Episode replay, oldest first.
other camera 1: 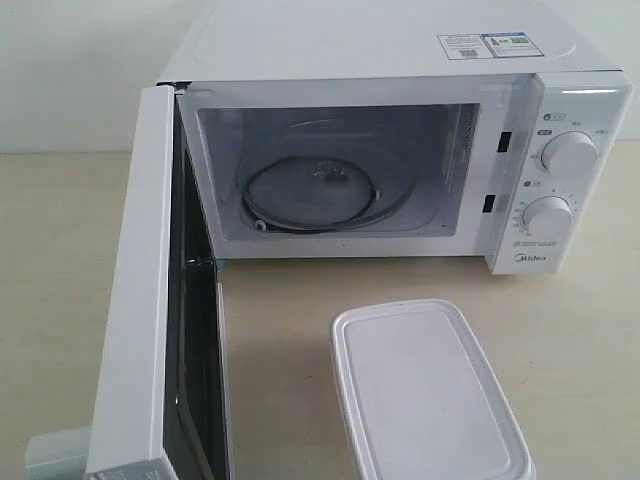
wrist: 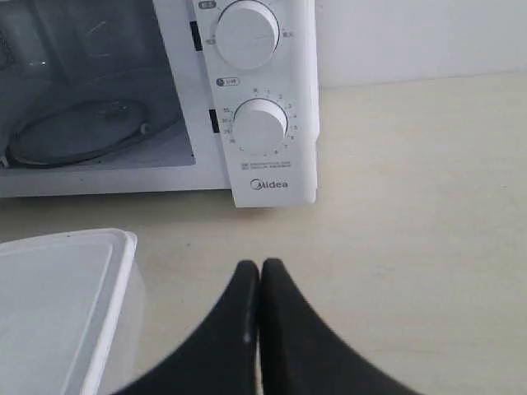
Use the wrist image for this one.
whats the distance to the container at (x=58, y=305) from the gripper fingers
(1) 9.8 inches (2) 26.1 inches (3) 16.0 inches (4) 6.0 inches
(1)
